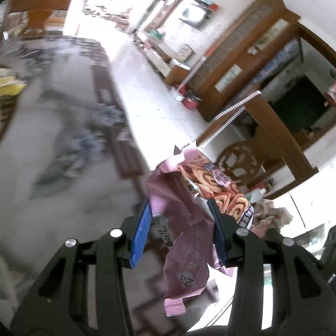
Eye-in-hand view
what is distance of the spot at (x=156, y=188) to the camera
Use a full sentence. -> The spot at (x=156, y=188) sits 10.8 cm from the camera.
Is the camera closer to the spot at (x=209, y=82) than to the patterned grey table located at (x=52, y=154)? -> No.
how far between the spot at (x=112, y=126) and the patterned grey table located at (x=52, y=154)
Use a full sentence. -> The actual distance between the spot at (x=112, y=126) and the patterned grey table located at (x=52, y=154) is close to 12.1 cm.
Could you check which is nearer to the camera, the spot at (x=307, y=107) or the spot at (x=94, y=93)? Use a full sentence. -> Of the spot at (x=307, y=107) and the spot at (x=94, y=93), the camera is closer to the spot at (x=94, y=93).
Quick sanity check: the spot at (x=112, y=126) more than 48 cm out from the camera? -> No.
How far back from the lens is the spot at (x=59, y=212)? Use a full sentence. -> The camera depth at the spot at (x=59, y=212) is 15.3 cm.
